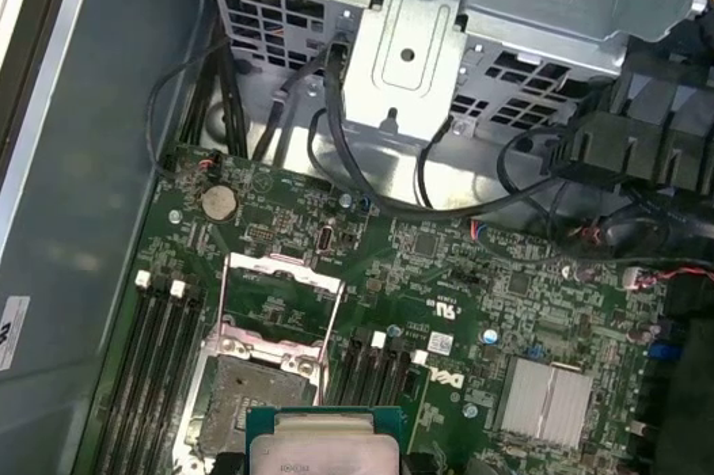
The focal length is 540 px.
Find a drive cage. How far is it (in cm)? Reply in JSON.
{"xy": [432, 30], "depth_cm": 24.0}
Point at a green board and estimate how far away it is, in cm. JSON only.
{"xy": [473, 285], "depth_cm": 31.2}
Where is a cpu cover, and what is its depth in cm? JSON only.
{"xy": [266, 268], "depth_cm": 27.1}
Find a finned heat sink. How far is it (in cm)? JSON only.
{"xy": [547, 402], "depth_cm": 29.7}
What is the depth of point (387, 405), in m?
0.300
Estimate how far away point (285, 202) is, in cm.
31.8
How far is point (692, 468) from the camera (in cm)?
25.7
